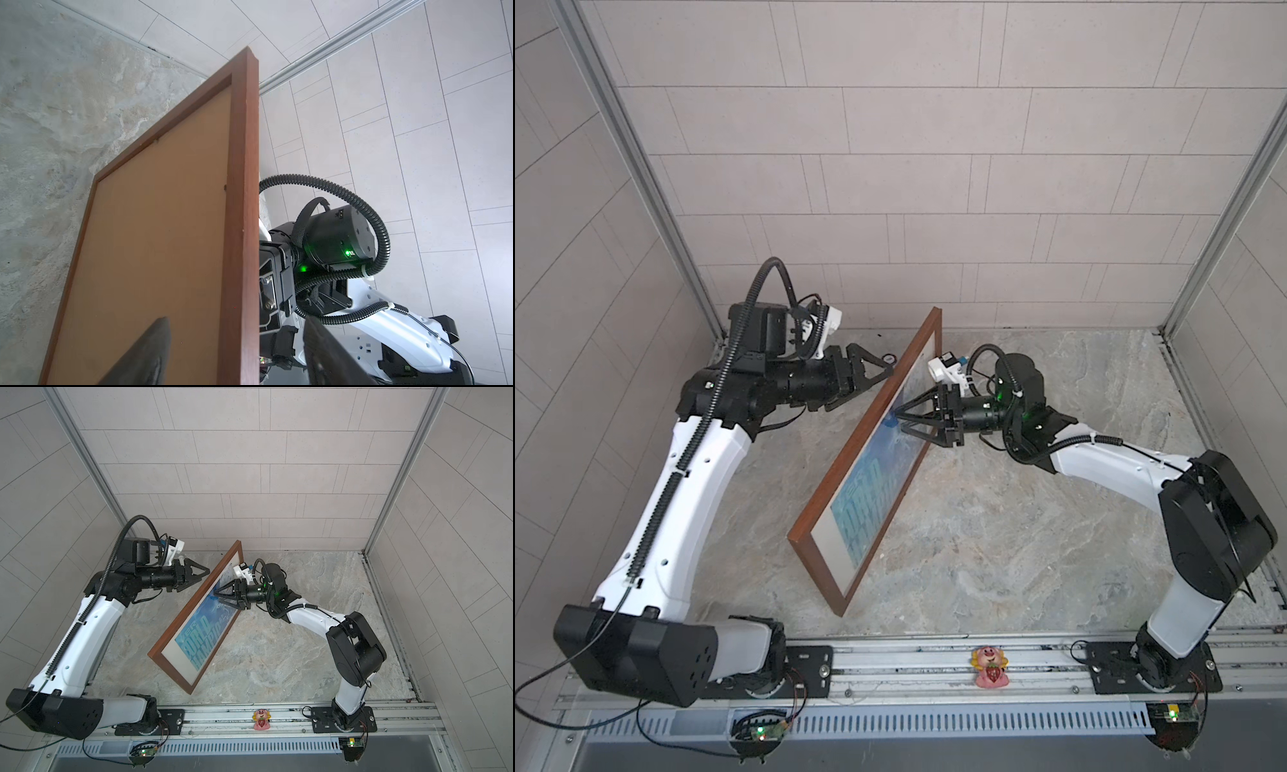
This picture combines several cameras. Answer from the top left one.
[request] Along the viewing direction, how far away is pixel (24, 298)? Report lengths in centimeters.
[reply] The z-distance from the camera to pixel (24, 298) is 24.5 cm.
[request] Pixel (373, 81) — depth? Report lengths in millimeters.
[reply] Seen from the camera, pixel (373, 81) lies at a depth of 719 mm.
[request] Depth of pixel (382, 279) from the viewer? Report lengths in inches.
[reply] The depth of pixel (382, 279) is 29.3 in.
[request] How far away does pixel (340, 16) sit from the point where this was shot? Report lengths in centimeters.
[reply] Pixel (340, 16) has a depth from the camera of 63.4 cm.
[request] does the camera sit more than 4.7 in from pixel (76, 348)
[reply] Yes.
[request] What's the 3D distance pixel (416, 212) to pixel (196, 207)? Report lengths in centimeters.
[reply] Between pixel (416, 212) and pixel (196, 207), the distance is 75.3 cm.
